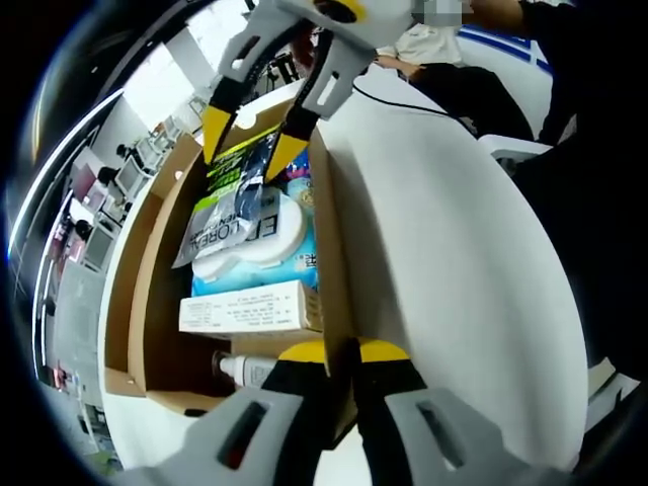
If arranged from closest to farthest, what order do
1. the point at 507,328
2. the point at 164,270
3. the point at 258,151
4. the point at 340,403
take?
the point at 340,403
the point at 507,328
the point at 164,270
the point at 258,151

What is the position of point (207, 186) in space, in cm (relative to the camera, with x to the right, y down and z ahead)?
(-15.7, -6.9, 20.8)

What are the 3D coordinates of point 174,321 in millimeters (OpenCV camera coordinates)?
(-150, 69, 140)

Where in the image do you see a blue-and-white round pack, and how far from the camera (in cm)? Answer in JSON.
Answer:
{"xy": [264, 264], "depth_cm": 13.9}

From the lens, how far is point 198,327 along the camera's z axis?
0.401 ft

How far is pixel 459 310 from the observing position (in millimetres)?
141

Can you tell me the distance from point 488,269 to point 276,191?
0.187 m

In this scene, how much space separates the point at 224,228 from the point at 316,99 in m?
0.123

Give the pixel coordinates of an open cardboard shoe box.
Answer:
[153, 263]

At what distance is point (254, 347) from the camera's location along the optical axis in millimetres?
165

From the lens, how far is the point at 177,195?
18.2 cm

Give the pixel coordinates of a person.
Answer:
[430, 41]

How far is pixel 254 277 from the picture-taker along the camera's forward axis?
0.142 metres

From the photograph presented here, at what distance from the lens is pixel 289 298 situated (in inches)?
4.45

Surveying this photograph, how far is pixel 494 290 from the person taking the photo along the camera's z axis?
0.450 ft

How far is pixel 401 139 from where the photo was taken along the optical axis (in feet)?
0.812

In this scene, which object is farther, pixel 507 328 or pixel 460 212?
pixel 460 212

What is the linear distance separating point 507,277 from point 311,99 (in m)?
0.210

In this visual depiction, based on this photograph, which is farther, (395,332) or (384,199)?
(384,199)

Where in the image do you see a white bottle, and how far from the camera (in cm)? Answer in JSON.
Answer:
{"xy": [238, 370], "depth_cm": 13.1}

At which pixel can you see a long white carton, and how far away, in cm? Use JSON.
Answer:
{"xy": [251, 311], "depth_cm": 11.5}

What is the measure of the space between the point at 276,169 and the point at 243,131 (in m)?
0.134
